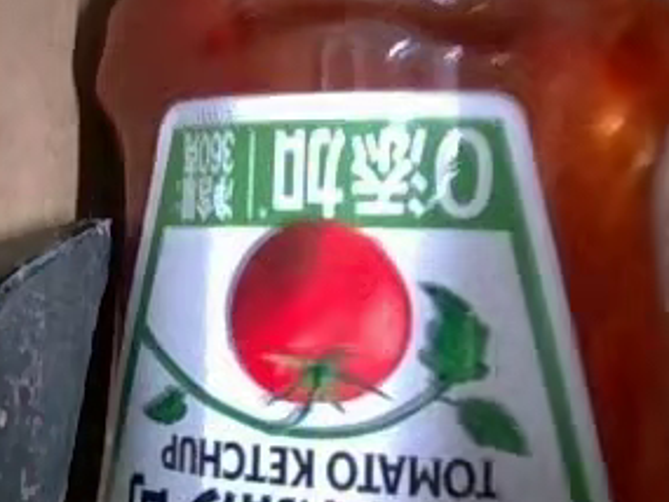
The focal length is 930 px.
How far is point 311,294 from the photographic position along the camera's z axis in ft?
0.281

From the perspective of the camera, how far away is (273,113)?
0.088 m

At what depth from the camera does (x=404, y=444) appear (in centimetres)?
8.2

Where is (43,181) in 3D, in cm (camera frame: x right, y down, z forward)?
(-3.3, -0.8, 10.5)

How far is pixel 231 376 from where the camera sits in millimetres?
88

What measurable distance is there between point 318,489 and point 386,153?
0.101 ft

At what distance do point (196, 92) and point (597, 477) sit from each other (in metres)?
0.051

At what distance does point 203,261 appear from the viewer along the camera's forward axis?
9.0 cm

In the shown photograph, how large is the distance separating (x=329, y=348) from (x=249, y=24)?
0.107 ft

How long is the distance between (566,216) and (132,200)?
0.043 meters

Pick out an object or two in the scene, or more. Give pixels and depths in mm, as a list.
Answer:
- bottle [381, 303]: 85 mm

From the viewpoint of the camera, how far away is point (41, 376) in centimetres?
7.9

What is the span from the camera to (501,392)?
3.16 inches

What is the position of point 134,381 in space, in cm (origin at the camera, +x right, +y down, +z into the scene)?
(-1.9, 1.2, 9.1)

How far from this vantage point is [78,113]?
109mm
